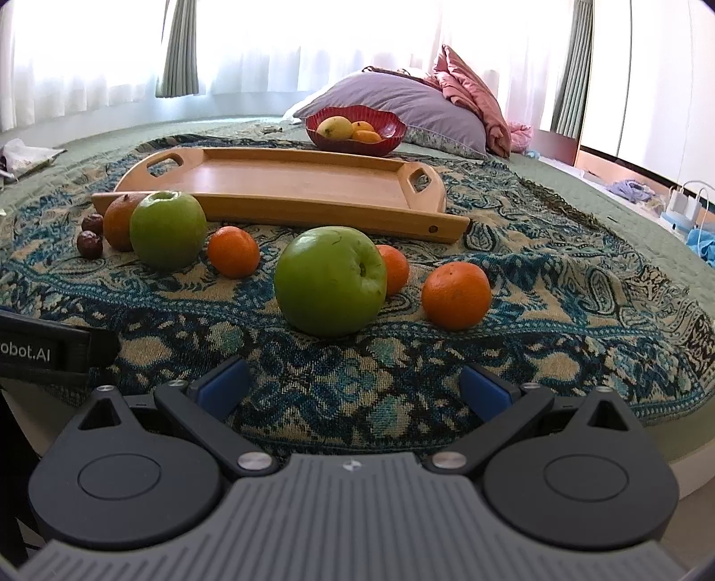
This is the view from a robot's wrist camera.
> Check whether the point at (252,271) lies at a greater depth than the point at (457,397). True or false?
True
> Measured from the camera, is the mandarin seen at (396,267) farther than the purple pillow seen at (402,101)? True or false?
False
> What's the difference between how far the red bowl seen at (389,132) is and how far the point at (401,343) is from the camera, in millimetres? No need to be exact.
About 510 millimetres
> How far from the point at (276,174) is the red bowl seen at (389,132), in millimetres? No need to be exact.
About 370 millimetres
